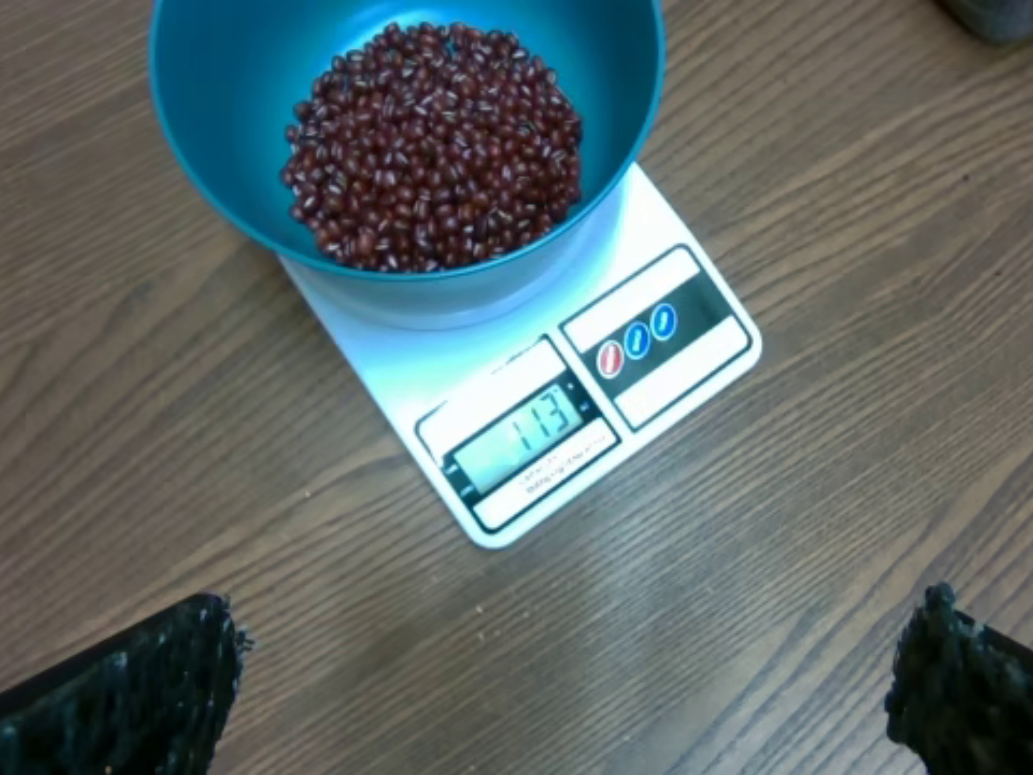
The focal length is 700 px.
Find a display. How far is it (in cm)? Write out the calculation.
Position in the image: (517, 440)
Endpoints: (467, 474), (571, 401)
Span in the image = sqrt((571 - 467)^2 + (474 - 401)^2) = 127 px
Real span ≈ 5.3 cm
Distance = focal length * real span / span in the image = 700 * 5.3 / 127 = 29.2 cm
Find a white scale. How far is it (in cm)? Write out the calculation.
Position in the image: (526, 397)
Endpoints: (384, 411), (674, 211)
Span in the image = sqrt((674 - 384)^2 + (411 - 211)^2) = 352 px
Real span ≈ 15.2 cm
Distance = focal length * real span / span in the image = 700 * 15.2 / 352 = 30.2 cm
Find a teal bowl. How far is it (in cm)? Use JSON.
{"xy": [239, 50], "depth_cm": 26.0}
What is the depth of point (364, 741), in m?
0.28
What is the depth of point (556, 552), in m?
0.30
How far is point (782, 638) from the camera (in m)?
0.30
